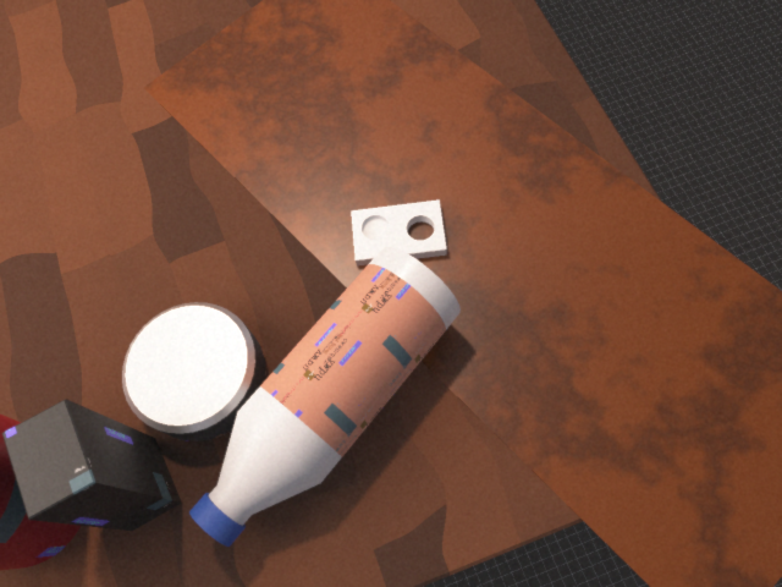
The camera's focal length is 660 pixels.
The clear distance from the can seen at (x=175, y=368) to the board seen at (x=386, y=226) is 9cm.
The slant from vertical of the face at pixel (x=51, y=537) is 3 deg.
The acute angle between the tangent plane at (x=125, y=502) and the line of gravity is 0 deg.
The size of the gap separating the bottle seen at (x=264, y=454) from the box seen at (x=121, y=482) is 2cm.
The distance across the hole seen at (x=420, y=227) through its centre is 2cm.
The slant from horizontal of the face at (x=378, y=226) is 1 deg.
